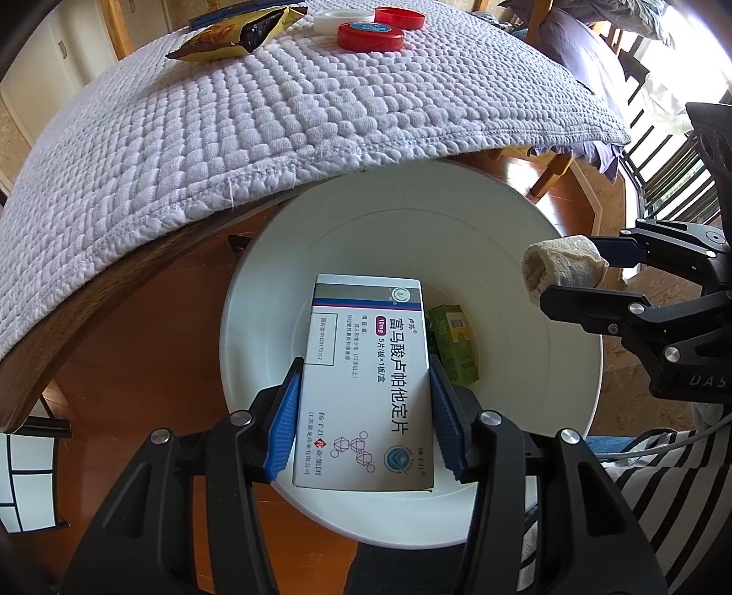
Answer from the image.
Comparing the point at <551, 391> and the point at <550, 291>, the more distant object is the point at <551, 391>.
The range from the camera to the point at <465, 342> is 13 inches.
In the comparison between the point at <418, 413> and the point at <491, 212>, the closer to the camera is the point at <418, 413>.
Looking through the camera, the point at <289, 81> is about 4 inches away.
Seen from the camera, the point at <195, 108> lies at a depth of 4 inches.
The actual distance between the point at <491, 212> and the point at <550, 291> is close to 6 inches.
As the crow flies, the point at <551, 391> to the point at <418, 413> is 7 inches.
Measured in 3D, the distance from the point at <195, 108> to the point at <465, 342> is 13 inches.
